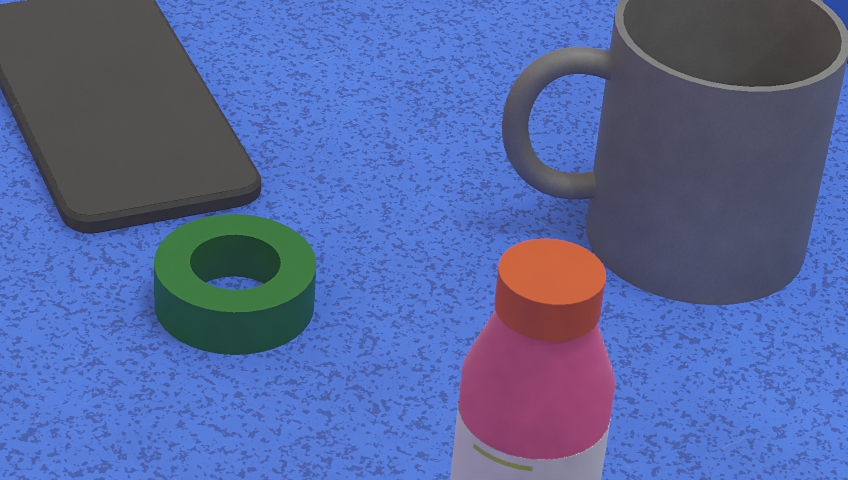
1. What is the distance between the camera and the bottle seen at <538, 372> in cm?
60.6 centimeters
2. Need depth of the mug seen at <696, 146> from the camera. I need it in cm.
76.2 centimeters
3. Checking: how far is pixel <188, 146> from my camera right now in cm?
84.7 centimeters
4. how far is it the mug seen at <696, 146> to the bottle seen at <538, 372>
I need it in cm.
18.2 centimeters
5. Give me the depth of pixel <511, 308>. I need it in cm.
60.1 centimeters
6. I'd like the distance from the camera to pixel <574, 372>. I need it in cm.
60.8 centimeters
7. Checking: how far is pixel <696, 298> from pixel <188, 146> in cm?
20.5 centimeters
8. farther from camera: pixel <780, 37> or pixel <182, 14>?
pixel <182, 14>
